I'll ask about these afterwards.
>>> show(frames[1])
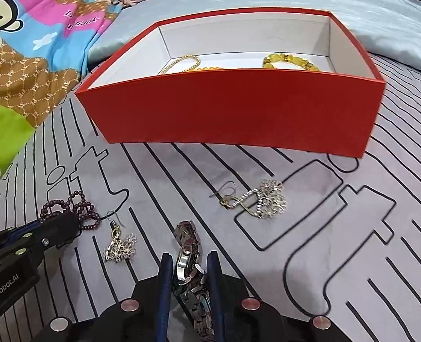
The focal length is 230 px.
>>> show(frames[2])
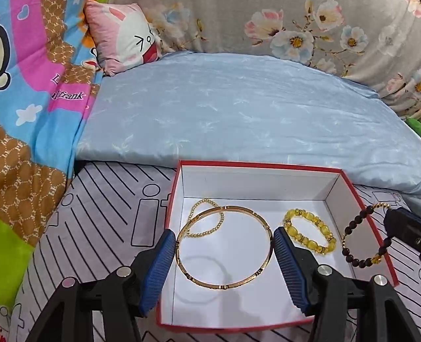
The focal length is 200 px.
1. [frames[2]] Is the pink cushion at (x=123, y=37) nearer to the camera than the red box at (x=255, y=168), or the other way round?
the red box
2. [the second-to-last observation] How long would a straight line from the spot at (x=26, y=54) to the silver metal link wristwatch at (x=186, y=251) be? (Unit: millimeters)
approximately 545 mm
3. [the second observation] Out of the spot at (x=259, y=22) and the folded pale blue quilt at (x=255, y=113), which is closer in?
the folded pale blue quilt at (x=255, y=113)
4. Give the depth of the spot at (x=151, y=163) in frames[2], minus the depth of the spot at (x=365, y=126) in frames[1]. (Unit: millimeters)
183 mm
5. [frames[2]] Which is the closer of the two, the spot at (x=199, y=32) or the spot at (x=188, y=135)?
the spot at (x=188, y=135)
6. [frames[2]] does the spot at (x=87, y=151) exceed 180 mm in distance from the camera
yes
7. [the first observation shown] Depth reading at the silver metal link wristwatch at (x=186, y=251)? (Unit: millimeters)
approximately 118 mm
